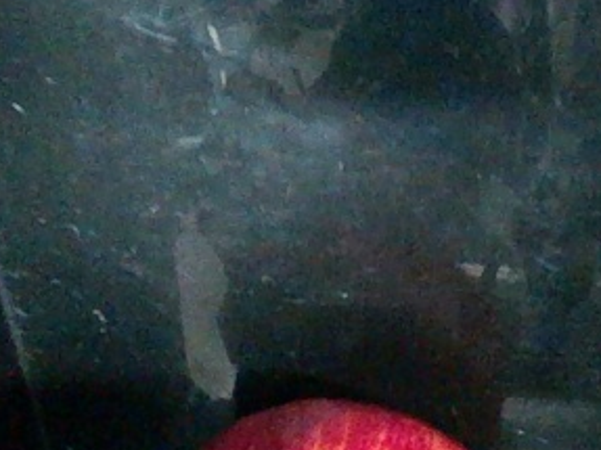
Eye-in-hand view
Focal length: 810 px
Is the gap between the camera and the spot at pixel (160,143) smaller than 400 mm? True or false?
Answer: true
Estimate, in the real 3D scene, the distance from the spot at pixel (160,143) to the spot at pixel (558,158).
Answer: 72 mm
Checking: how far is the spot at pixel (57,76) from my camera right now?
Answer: 151 mm
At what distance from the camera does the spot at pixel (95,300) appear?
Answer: 171 mm
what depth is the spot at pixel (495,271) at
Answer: 152 mm
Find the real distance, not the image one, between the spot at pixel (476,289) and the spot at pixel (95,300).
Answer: 77 mm
